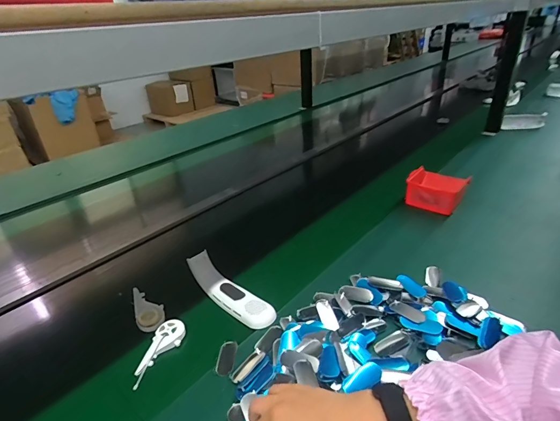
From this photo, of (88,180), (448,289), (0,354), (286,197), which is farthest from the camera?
(88,180)

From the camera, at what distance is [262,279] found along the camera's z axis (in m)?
1.489

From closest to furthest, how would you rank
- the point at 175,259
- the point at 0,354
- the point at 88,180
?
the point at 0,354, the point at 175,259, the point at 88,180

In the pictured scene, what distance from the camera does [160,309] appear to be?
0.593 metres

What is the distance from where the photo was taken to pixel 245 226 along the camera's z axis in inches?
78.74

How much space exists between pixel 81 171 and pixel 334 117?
1.950 meters

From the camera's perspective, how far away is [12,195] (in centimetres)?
194.0

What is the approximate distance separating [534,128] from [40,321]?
1.735 m

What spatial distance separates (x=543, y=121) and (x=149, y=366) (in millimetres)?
1436

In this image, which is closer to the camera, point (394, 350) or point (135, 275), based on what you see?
point (394, 350)

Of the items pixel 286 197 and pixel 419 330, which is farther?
pixel 286 197

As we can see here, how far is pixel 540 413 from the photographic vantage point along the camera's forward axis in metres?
0.290

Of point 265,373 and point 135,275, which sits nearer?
point 265,373

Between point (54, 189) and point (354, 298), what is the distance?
2197 millimetres

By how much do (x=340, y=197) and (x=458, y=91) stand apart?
962mm

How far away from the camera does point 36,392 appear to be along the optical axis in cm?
96.6

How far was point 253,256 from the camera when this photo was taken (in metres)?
2.050

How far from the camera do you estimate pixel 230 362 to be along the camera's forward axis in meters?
0.492

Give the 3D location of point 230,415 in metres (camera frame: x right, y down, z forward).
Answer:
(-0.061, 0.254, 0.425)

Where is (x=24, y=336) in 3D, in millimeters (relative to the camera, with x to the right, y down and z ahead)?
(-737, 364, 993)

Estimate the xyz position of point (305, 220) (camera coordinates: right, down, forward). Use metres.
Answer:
(0.142, 0.058, 1.919)

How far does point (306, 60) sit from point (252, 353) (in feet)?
4.496

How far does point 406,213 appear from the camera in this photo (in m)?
0.833
